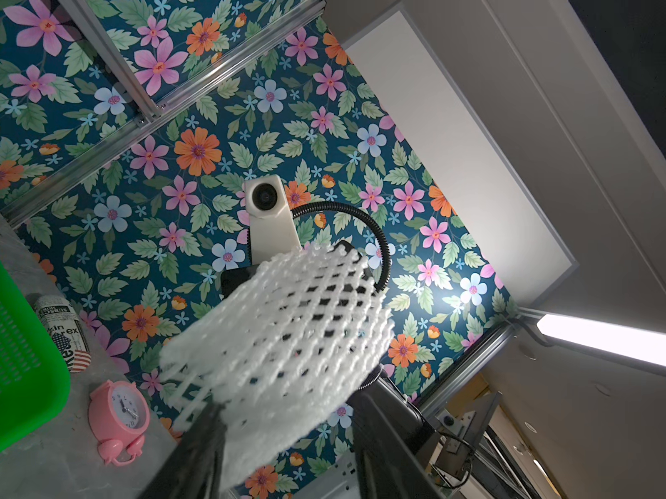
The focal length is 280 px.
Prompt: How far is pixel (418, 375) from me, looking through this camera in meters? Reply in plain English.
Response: Depth: 0.857 m.

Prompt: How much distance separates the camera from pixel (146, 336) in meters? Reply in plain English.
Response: It's about 0.647 m away.

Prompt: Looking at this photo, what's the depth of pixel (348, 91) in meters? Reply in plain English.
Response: Roughly 0.804 m.

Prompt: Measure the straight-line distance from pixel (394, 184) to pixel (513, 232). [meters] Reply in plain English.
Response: They're about 0.435 m apart.

